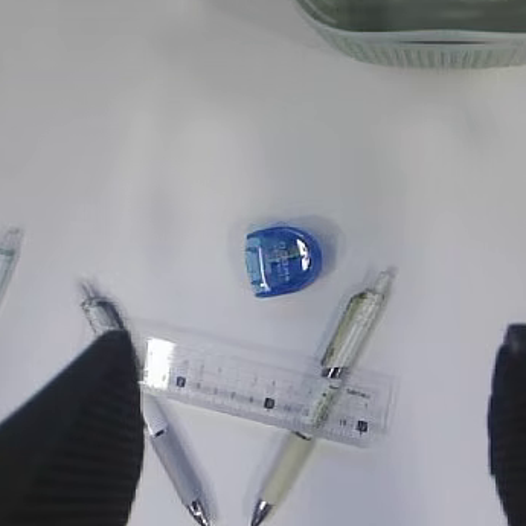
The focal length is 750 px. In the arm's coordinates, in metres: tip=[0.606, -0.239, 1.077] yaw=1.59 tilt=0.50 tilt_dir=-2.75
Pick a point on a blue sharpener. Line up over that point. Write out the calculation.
Blue sharpener: pixel (282, 259)
Where the gripper would land: (402, 257)
Offset right in the picture ~ -0.063 m
Offset up in the picture ~ -0.001 m
Picture right, in the arm's axes = (cos(yaw), sin(yaw)) = (cos(1.59), sin(1.59)) = (-0.019, 1.000)
Picture up, in the arm's axes = (-sin(yaw), cos(yaw)) = (-1.000, -0.019)
Move = offset right * picture right + offset up * picture up = -0.063 * (-0.019, 1.000) + (-0.001) * (-1.000, -0.019) = (0.002, -0.063) m
New position = tip + move = (0.606, -0.239) + (0.002, -0.063) = (0.608, -0.302) m
Distance to move = sqrt(0.002**2 + (-0.063)**2) = 0.063 m
Lined up before moving (within 0.02 m)? 0.063 >= 0.02, so no
